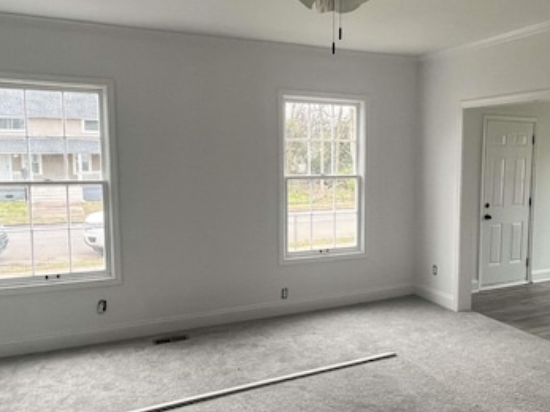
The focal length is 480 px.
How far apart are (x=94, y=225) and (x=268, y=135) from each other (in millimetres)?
1716

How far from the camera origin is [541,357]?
11.8ft

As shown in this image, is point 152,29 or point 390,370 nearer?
point 390,370

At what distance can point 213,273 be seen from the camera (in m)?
4.56

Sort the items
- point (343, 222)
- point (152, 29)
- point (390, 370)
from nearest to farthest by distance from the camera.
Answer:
point (390, 370) → point (152, 29) → point (343, 222)

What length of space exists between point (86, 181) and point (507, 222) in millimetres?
4568

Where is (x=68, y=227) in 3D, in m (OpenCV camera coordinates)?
(-1.67, 0.17, 4.19)

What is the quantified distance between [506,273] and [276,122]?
3.40m

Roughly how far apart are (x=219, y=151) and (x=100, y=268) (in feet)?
4.67

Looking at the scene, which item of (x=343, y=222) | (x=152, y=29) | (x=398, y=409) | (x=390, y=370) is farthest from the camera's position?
(x=343, y=222)

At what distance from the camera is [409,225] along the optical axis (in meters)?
5.29

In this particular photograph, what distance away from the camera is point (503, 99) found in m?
4.06

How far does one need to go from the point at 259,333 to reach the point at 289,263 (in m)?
0.78

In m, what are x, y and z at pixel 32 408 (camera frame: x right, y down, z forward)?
(-1.49, 1.25, 3.20)

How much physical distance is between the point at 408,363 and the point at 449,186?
1984 millimetres

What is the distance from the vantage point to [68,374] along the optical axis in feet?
12.1

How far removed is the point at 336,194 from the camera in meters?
5.00

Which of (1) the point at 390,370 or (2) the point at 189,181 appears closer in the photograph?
(1) the point at 390,370

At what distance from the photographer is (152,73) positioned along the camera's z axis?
424 centimetres

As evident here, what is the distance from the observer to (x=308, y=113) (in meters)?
4.87

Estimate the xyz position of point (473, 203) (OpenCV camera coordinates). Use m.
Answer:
(2.00, -0.02, 4.66)

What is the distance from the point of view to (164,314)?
445cm
